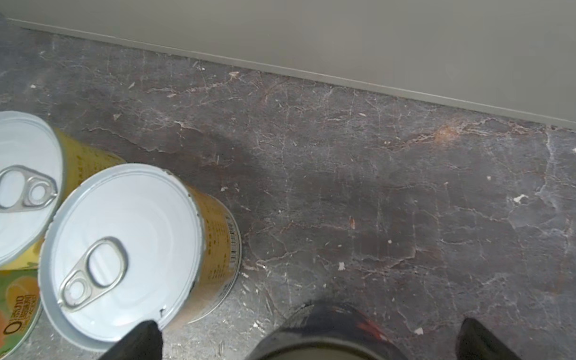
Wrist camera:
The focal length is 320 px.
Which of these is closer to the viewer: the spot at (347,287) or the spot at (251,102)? Of the spot at (347,287) and the spot at (251,102), the camera is closer to the spot at (347,287).
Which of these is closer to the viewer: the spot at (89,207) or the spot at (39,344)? Of the spot at (89,207) and the spot at (39,344), the camera is closer to the spot at (89,207).
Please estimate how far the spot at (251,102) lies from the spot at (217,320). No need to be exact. The Euclidean distance from the spot at (251,102) to the spot at (217,320) measures 13 cm.
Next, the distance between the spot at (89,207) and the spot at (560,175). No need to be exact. Measured point to point, the spot at (89,207) and the spot at (560,175) are 26 cm apart.
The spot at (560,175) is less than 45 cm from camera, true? yes
